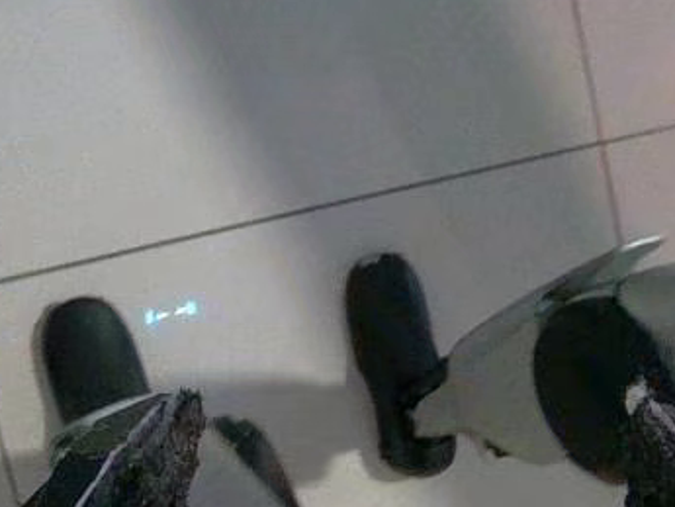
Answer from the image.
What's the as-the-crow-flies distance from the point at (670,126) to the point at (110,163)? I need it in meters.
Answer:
Roughly 0.525 m in a straight line.
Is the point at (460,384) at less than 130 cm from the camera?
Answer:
Yep.
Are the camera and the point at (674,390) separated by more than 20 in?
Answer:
Nope.
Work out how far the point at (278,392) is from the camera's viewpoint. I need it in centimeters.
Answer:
Somewhere near 64.9 cm.
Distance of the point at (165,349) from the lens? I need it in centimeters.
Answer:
Approximately 61.5 cm.
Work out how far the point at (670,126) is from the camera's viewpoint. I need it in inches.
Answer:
Estimated at 31.0 in.
